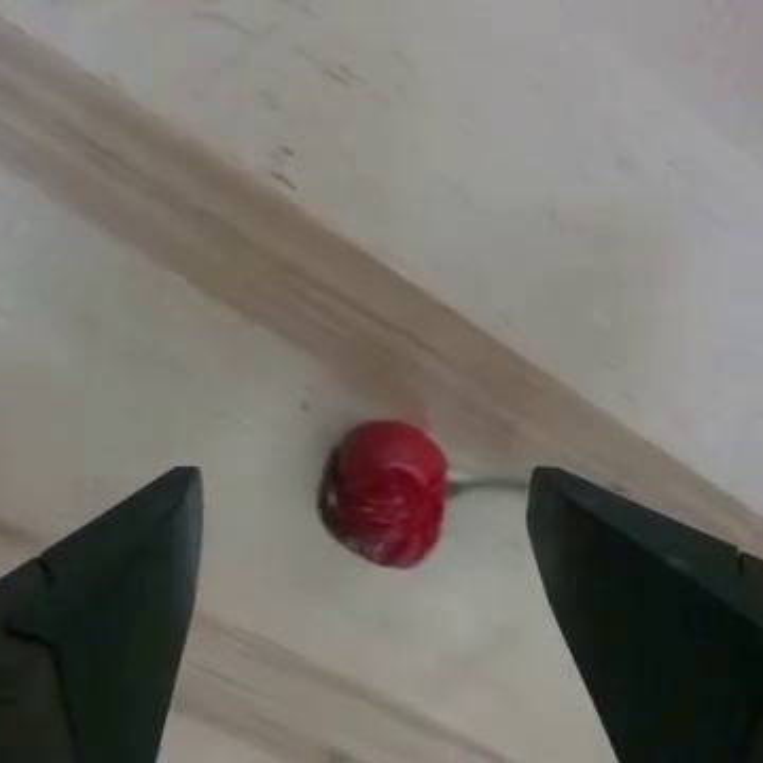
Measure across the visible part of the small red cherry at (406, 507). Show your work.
Actual size ≈ 2.1 cm
Edge pixels: (377, 565), (440, 445)
Size in pixels = √((440 - 377)² + (565 - 445)²) = 136 px
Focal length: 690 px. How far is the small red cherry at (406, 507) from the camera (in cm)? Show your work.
Distance = focal length × actual size / size in pixels = 690 × 2.1 / 136 = 10.7 cm
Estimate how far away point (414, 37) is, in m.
0.10
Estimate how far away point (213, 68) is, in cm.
9.8
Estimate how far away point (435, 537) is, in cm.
10.9
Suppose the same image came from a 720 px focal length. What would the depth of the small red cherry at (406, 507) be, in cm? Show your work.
Distance = focal length × actual size / size in pixels = 720 × 2.1 / 136 = 11.1 cm
